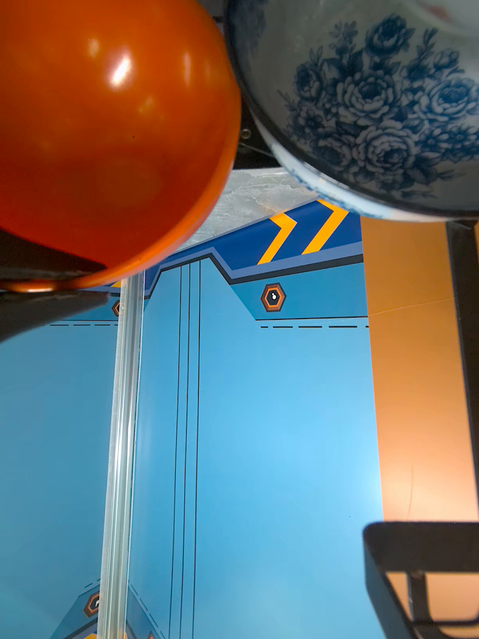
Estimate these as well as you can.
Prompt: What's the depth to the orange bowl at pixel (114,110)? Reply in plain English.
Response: The orange bowl at pixel (114,110) appears at a camera distance of 11.0 centimeters.

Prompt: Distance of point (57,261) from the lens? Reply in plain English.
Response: From the lens, point (57,261) is about 7.0 centimeters away.

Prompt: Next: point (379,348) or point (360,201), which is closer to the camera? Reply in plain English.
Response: In the comparison between point (379,348) and point (360,201), the closer to the camera is point (360,201).

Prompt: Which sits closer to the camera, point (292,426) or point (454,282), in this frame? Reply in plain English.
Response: Between point (454,282) and point (292,426), the nearer to the camera turns out to be point (454,282).

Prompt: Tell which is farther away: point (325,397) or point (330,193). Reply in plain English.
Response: Looking at point (325,397) and point (330,193), the one further back is point (325,397).

